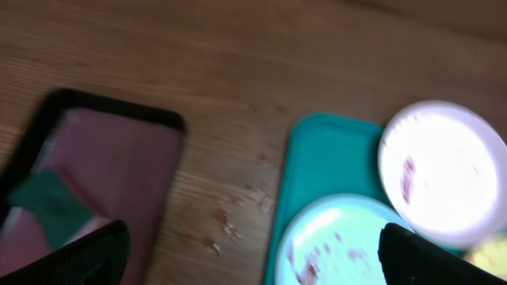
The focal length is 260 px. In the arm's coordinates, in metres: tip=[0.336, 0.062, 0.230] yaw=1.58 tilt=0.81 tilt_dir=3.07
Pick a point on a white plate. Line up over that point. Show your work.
White plate: at (328, 256)
Where the gripper would land: (237, 236)
Offset right in the picture: about 0.112 m
Offset up in the picture: about -0.022 m
Picture right, in the arm's axes = (cos(yaw), sin(yaw)) = (cos(1.58), sin(1.58)) = (-0.009, 1.000)
Picture up, in the arm's axes = (-sin(yaw), cos(yaw)) = (-1.000, -0.009)
Move = offset right * picture right + offset up * picture up = 0.112 * (-0.009, 1.000) + (-0.022) * (-1.000, -0.009) = (0.021, 0.112) m
New position = tip + move = (0.336, 0.062) + (0.021, 0.112) = (0.357, 0.174) m
Length of the move = sqrt(0.021^2 + 0.112^2) = 0.114 m
Lined up before moving (within 0.02 m)? 0.114 >= 0.02, so no
